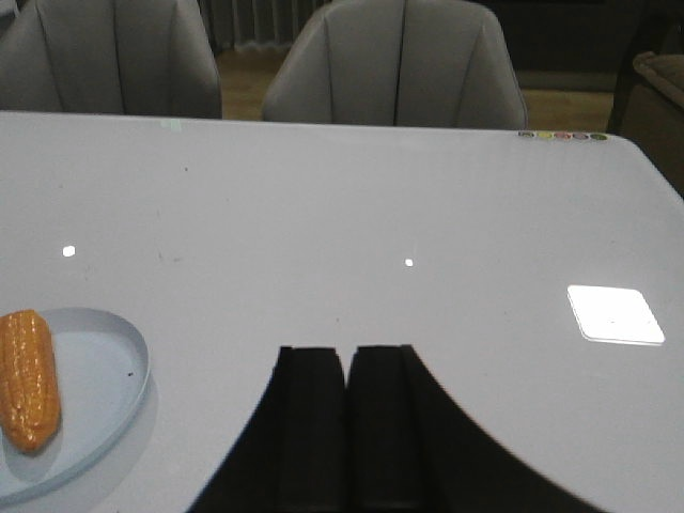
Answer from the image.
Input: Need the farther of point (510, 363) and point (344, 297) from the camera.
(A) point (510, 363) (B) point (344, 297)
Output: B
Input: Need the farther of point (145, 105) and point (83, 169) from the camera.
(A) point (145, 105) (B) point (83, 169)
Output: A
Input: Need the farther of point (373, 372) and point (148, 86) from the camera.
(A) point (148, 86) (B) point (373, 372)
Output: A
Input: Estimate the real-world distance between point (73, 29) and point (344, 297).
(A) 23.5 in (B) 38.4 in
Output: B
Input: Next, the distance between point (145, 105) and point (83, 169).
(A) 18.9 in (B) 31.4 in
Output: A
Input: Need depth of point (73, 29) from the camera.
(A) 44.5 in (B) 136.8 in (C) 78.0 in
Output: A
